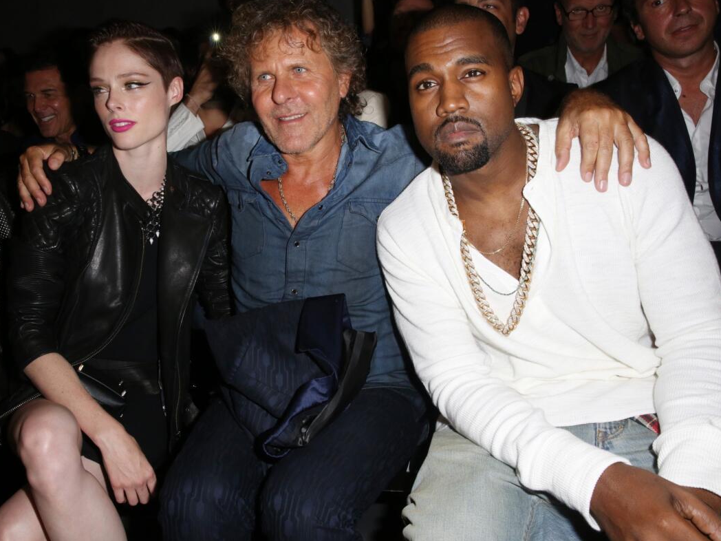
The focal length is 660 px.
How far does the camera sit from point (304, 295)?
1978mm

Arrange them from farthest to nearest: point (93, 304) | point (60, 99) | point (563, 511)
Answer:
point (60, 99) → point (93, 304) → point (563, 511)

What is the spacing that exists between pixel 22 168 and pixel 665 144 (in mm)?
2227

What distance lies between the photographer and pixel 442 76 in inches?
67.6

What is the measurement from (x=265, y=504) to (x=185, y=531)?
0.21 meters

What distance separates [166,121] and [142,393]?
0.87m

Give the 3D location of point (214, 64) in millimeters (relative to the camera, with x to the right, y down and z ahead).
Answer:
(-720, -1019, 3209)

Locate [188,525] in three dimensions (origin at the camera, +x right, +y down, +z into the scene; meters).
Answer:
(-0.43, 0.63, 1.63)

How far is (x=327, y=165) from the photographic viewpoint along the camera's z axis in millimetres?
2095

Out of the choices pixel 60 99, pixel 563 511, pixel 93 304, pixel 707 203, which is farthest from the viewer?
pixel 60 99

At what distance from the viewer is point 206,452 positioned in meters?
1.75

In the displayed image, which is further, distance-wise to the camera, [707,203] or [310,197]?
[707,203]

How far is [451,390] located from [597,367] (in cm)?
38

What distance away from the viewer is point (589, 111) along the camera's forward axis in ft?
5.55

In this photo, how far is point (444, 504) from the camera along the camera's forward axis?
4.97ft

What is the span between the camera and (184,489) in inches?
65.1

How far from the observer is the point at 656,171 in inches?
62.9

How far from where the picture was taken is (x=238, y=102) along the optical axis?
3.01 m

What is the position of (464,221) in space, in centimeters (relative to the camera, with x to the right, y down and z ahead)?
(28, -13, 178)

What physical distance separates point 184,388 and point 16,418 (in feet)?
1.56

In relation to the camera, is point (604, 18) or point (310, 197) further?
point (604, 18)

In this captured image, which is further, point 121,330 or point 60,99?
point 60,99

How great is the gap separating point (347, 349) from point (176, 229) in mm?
681
